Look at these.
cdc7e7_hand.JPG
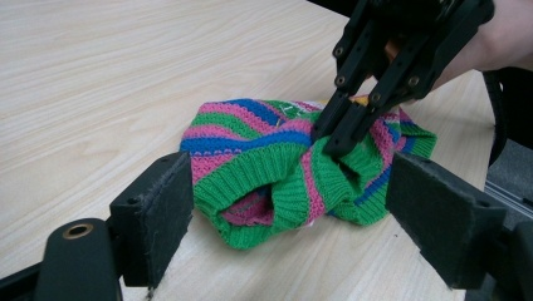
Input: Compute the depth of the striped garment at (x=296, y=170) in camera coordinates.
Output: 173 millimetres
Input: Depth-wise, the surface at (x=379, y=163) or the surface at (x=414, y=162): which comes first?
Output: The surface at (x=414, y=162)
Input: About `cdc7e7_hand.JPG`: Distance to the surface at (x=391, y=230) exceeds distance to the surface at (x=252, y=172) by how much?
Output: 29 millimetres
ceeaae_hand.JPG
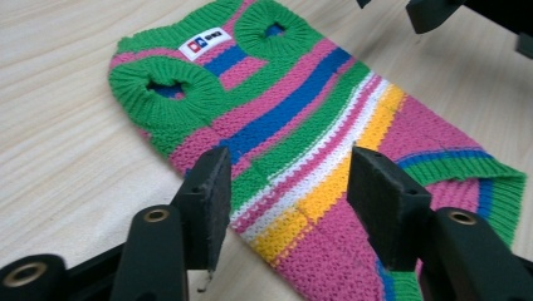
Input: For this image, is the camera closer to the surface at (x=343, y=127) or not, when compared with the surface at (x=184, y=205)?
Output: No
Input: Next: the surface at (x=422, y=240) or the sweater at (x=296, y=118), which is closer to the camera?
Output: The surface at (x=422, y=240)
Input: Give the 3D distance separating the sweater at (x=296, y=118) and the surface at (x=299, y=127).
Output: 7 millimetres
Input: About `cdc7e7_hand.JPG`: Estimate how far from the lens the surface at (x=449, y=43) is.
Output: 151 millimetres
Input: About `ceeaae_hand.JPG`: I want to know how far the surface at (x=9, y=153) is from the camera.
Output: 137 millimetres
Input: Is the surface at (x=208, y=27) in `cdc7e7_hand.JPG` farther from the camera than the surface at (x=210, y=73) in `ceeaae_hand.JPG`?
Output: Yes
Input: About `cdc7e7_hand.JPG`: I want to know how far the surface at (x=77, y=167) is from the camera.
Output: 184 millimetres
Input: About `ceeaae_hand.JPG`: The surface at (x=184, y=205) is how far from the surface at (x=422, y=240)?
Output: 64 millimetres
